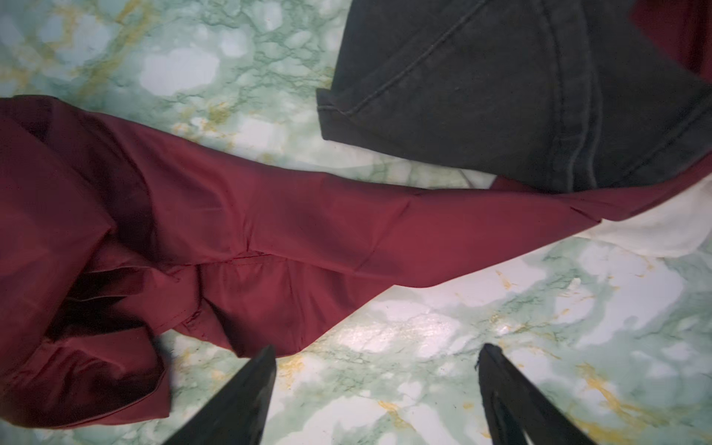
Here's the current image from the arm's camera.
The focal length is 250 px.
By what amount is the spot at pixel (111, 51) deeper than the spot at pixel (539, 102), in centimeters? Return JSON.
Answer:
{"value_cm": 8.3}
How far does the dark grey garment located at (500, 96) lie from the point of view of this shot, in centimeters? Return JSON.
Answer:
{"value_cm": 15.1}
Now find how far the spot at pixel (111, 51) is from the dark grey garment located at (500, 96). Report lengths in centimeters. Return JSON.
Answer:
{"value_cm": 34.4}
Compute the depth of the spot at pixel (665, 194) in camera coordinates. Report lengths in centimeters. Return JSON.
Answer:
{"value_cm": 15.6}
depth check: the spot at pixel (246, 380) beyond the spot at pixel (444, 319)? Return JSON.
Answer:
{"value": false}
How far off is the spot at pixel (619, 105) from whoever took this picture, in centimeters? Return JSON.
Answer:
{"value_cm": 16.4}
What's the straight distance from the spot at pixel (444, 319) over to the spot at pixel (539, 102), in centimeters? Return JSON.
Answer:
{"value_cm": 16.5}
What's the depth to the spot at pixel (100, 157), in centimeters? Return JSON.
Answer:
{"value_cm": 22.3}
